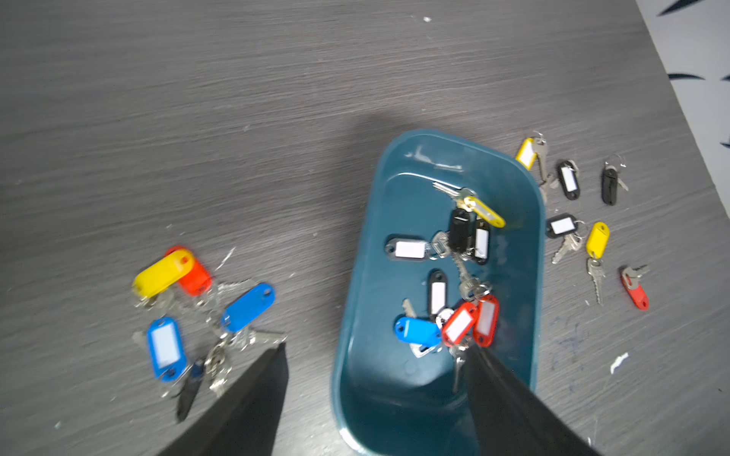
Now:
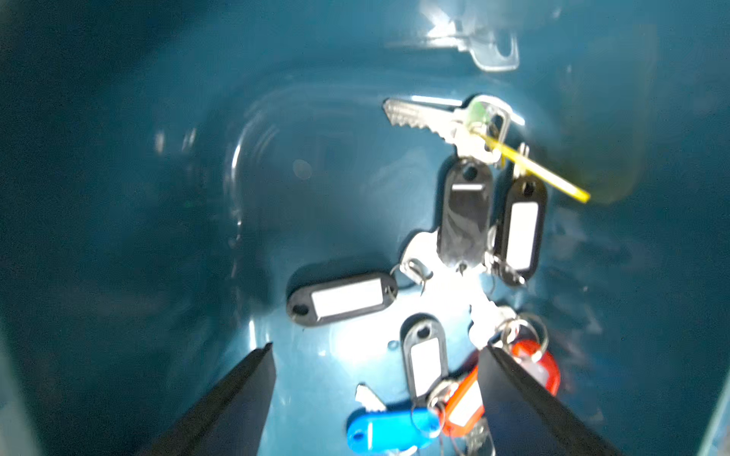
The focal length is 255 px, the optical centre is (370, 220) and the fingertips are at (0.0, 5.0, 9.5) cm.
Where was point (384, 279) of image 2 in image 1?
[425, 246]
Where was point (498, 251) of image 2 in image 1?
[472, 246]
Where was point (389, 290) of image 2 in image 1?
[426, 252]
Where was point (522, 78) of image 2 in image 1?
[479, 186]
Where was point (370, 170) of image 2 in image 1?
[425, 203]
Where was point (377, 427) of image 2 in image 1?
[411, 325]
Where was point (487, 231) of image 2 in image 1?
[468, 238]
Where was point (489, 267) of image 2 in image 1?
[468, 254]
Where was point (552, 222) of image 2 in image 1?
[493, 241]
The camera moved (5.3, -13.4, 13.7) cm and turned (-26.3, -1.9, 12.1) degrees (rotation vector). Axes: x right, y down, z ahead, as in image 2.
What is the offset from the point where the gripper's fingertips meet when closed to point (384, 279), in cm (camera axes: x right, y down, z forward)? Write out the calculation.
In image 1: (425, 246)
Lens distortion: small
Corrected for the turn = (425, 246) rotated by (26.3, 1.9, -12.1) degrees = (430, 111)
Parallax in y = 111 - 279 = -168 px
Pixels from centre = 111 - 220 = -109 px
Depth = (focal length * move down - pixels from centre * move ahead) / parallax = (255 * (-13.4) - (-109) * 13.7) / (-168) = (-3417 - (-1493.3)) / (-168) = -1923.7 / (-168) = 11.5 cm
Right of the camera ≈ 0.7 cm
Down from the camera ≈ 2.5 cm
From the fingertips = (right, down, depth) - fingertips = (0.7, 2.5, 11.5) - (0.0, 5.0, 9.5) = (0.7, -2.5, 2.0) cm
If I closed now, would that point be between the fingertips? no
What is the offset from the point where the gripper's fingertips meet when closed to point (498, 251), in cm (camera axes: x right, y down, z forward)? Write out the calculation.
In image 1: (472, 246)
Lens distortion: small
Corrected for the turn = (472, 246) rotated by (26.3, 1.9, -12.1) degrees = (481, 99)
Parallax in y = 99 - 251 = -152 px
Pixels from centre = 99 - 220 = -121 px
Depth = (focal length * move down - pixels from centre * move ahead) / parallax = (255 * (-13.4) - (-121) * 13.7) / (-152) = (-3417 - (-1657.7)) / (-152) = -1759.3 / (-152) = 11.6 cm
Right of the camera = (x - centre x) * depth / focal length = (498 - 370) * 11.6 / 255 = 5.8 cm
Down from the camera = (y - centre y) * depth / focal length = (251 - 220) * 11.6 / 255 = 1.4 cm
From the fingertips = (right, down, depth) - fingertips = (5.8, 1.4, 11.6) - (0.0, 5.0, 9.5) = (5.8, -3.6, 2.1) cm
If I closed now, would that point be between the fingertips? no
